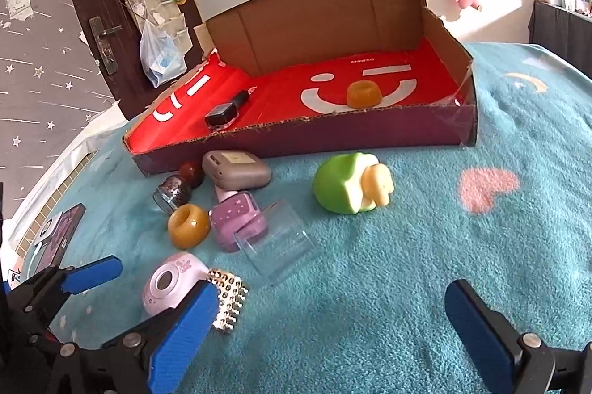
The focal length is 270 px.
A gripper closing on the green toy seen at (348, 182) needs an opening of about 4.9 centimetres.
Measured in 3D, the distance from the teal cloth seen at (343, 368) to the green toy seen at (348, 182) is 9.9 centimetres.
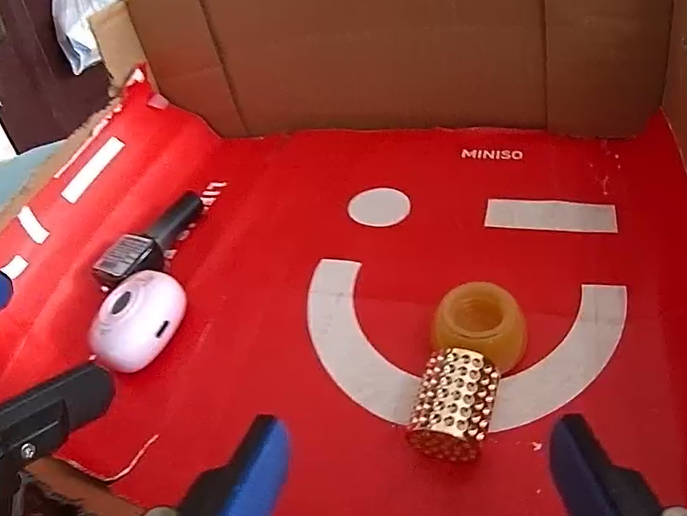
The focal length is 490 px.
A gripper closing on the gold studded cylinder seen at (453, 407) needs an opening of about 2.4 centimetres.
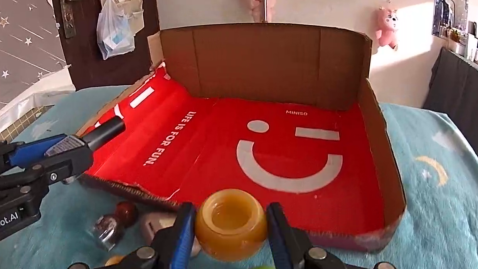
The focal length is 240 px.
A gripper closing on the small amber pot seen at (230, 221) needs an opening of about 3.2 centimetres.
